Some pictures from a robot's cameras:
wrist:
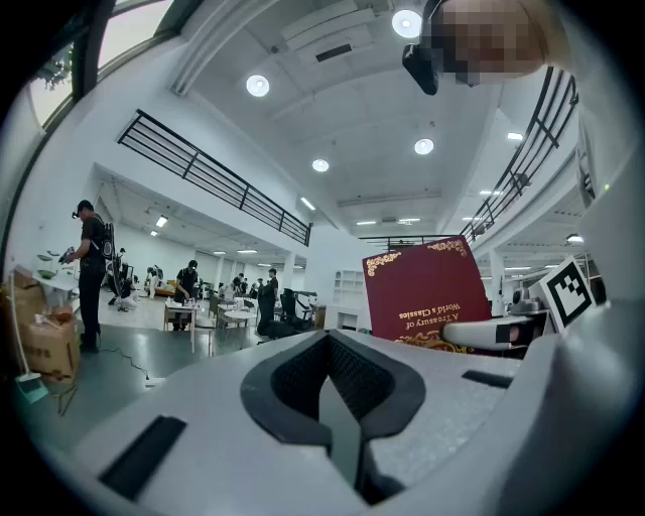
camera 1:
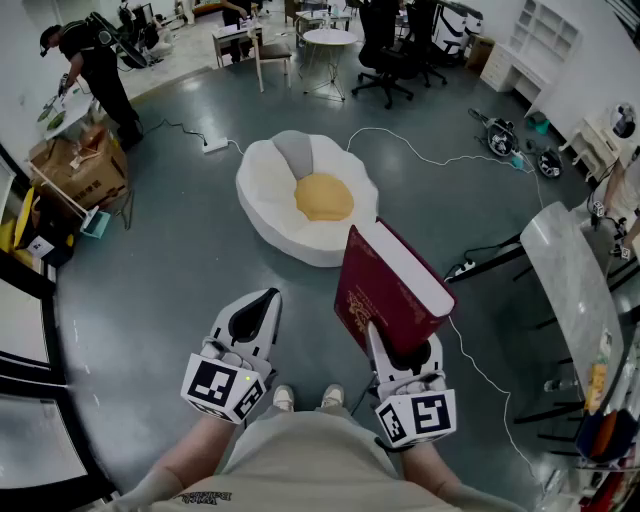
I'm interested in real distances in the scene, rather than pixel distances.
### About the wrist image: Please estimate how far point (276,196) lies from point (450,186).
About 23 ft

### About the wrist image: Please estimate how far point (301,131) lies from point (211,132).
About 9 ft

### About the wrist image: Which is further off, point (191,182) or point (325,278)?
Point (325,278)

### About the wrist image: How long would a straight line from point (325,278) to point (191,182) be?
About 15 ft

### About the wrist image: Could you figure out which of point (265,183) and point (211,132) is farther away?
Point (265,183)

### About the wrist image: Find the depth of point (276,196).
About 15 ft

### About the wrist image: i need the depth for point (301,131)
About 13 ft

